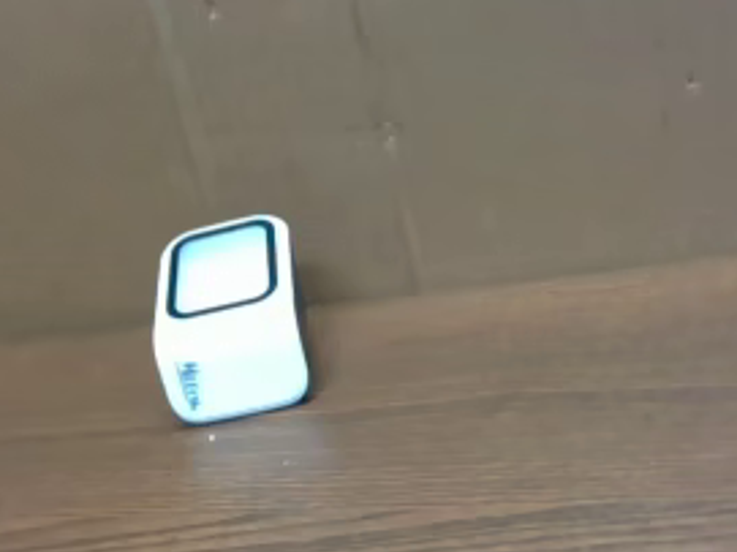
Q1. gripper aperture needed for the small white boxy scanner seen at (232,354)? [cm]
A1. 8.9

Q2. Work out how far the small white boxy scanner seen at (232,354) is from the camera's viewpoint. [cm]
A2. 53.1

